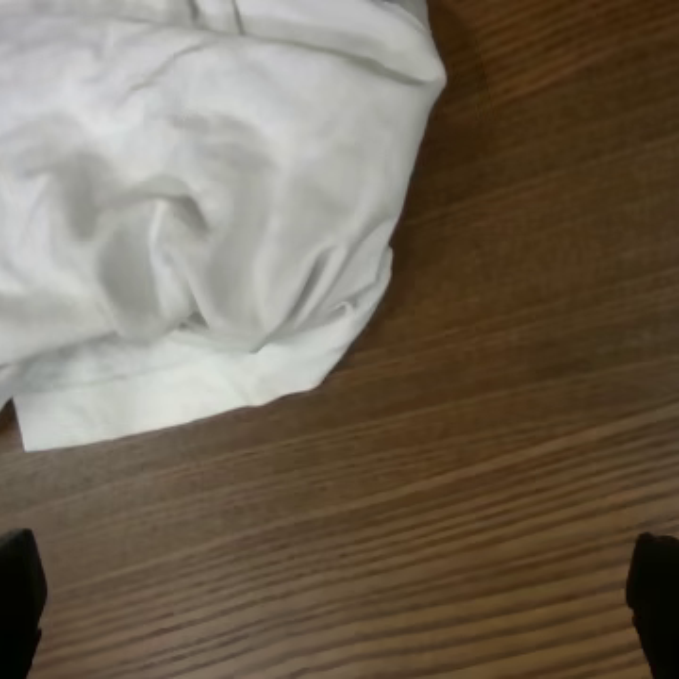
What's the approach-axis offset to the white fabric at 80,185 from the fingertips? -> 6.4 inches.
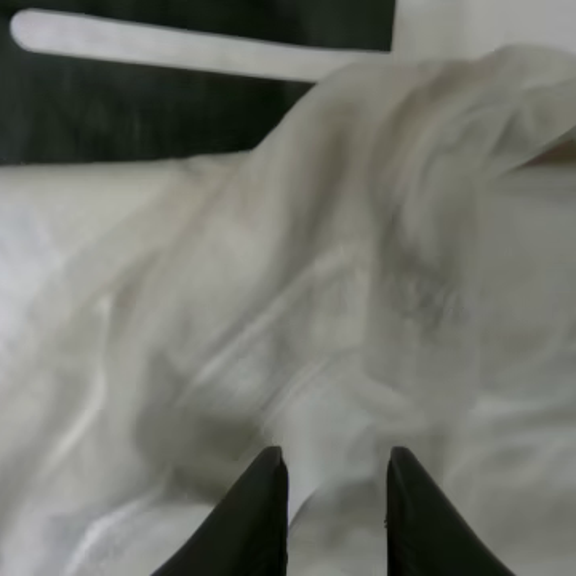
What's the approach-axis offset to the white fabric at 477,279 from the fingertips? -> 1.5 inches.
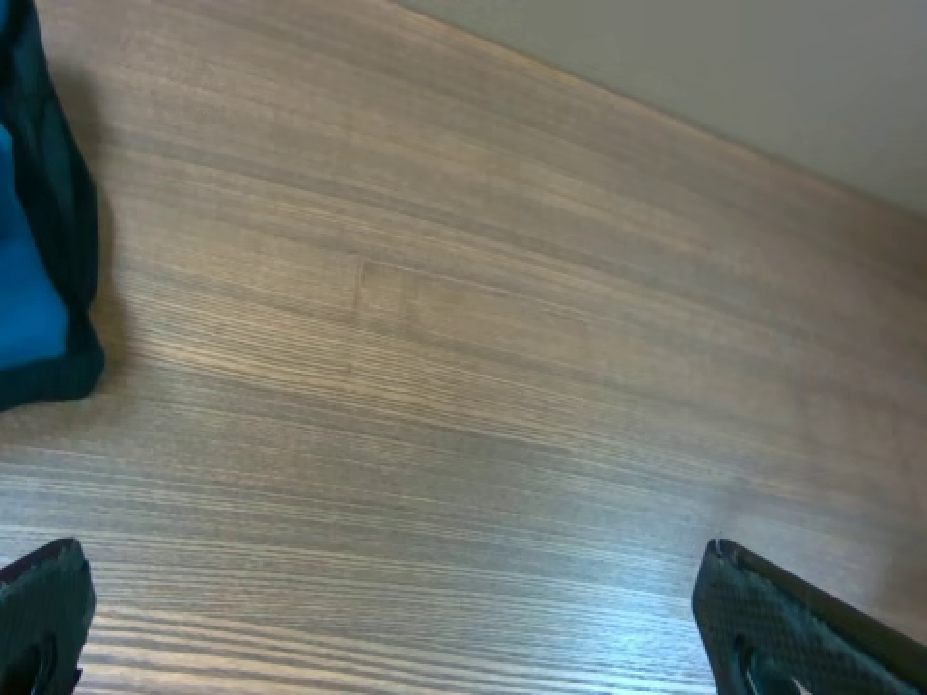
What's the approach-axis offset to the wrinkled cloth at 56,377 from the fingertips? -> 6.5 inches.
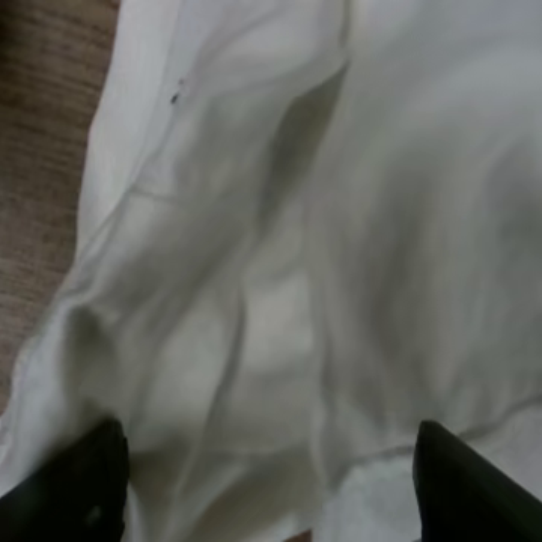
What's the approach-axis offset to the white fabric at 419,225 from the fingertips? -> 1.2 inches.
